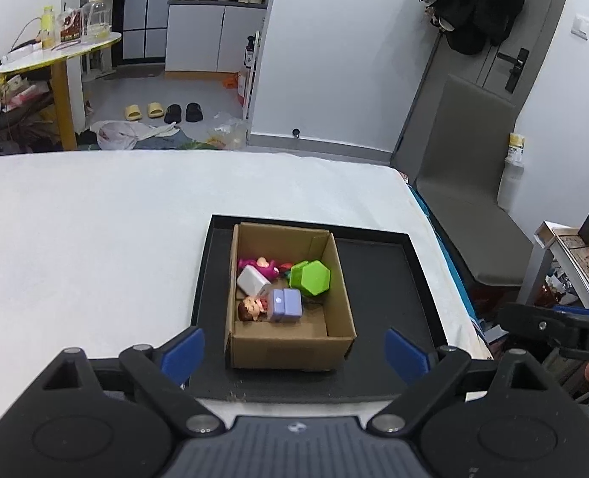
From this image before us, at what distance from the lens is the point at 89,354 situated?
1.203 ft

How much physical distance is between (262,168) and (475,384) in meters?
0.75

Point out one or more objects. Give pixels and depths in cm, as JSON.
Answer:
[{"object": "black tray", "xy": [380, 282], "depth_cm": 57.8}]

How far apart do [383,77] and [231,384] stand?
169.0 centimetres

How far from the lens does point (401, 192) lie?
0.82 metres

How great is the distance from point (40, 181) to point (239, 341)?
689 mm

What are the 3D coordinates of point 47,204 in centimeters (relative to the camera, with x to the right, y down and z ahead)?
(-55.7, -8.8, 55.8)

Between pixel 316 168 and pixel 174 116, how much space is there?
140.6cm

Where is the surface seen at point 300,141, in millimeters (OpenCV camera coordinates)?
(33, -560, 1778)

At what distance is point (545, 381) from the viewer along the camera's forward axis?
6.3 cm

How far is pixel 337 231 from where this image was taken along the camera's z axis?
2.069 feet

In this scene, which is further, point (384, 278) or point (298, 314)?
point (384, 278)

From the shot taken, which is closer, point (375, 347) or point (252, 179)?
point (375, 347)

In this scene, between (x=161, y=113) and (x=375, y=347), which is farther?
(x=161, y=113)

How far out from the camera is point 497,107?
34.38 inches

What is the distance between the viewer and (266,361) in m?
0.38

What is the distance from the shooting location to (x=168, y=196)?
645 millimetres

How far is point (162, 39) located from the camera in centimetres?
246.3
